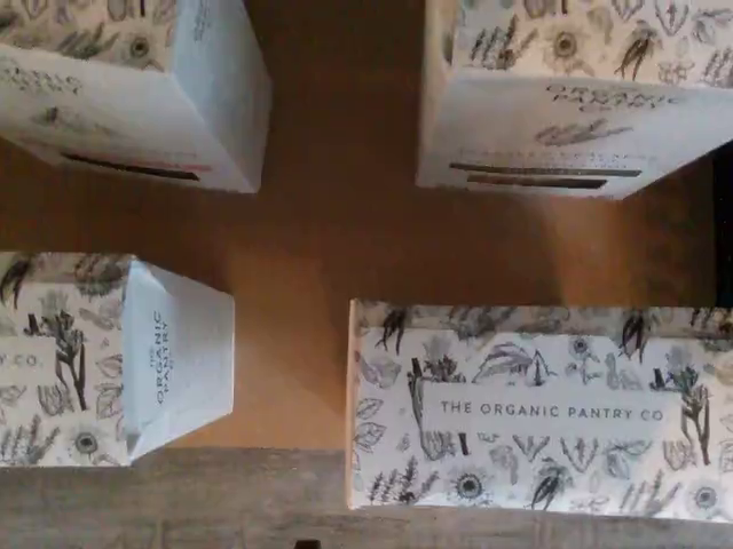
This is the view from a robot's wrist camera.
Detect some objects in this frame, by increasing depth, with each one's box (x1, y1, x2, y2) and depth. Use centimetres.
1. white floral box: [0, 253, 234, 467], 20.5 cm
2. white floral box: [347, 301, 733, 522], 20.7 cm
3. white floral box: [0, 0, 271, 192], 23.6 cm
4. white floral box: [418, 0, 733, 199], 25.2 cm

